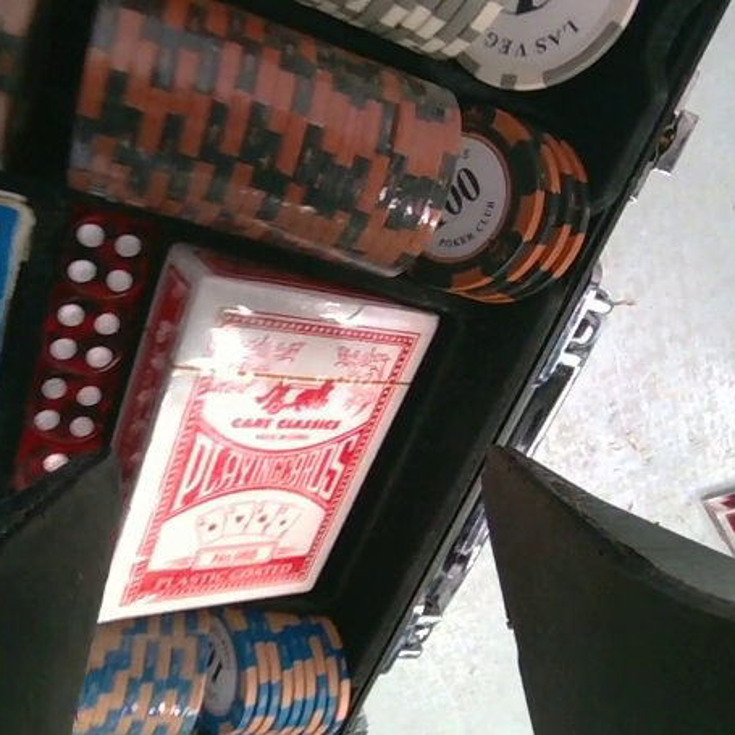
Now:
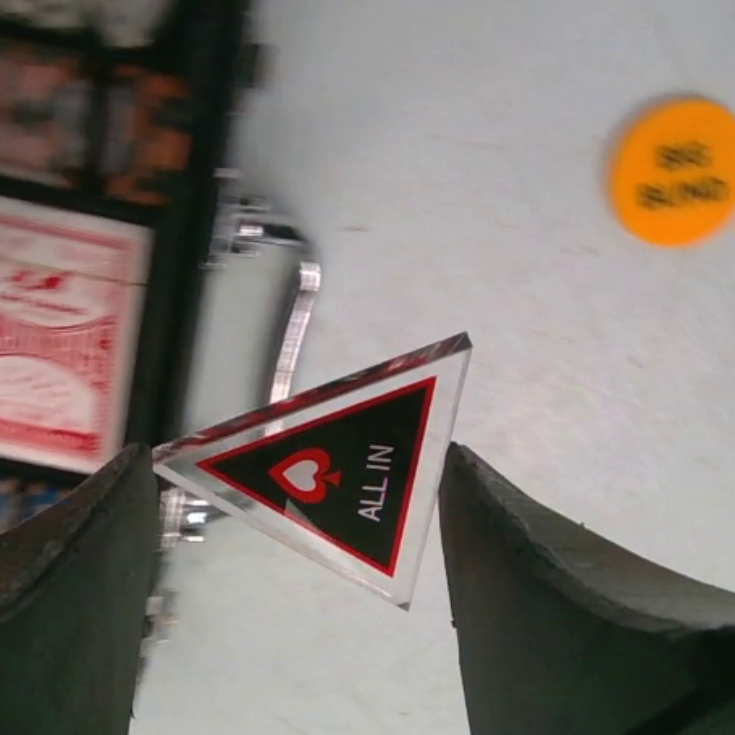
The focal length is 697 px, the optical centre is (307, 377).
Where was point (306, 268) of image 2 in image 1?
hidden
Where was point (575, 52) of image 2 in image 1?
out of view
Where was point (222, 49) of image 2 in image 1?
[656, 123]
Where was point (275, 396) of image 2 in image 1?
hidden
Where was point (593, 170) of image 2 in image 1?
out of view
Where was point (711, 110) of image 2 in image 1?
out of view
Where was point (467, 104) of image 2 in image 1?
out of view
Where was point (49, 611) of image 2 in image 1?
on the gripper
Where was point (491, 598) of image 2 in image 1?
on the gripper
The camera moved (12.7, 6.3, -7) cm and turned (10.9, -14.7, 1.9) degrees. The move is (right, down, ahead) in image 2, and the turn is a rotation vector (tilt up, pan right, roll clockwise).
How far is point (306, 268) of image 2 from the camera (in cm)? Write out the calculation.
Match in image 1: hidden, so can't triangulate
Depth ≈ 24.6 cm
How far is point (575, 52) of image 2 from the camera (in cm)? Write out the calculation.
Match in image 1: out of view, so can't triangulate
Depth ≈ 22.9 cm
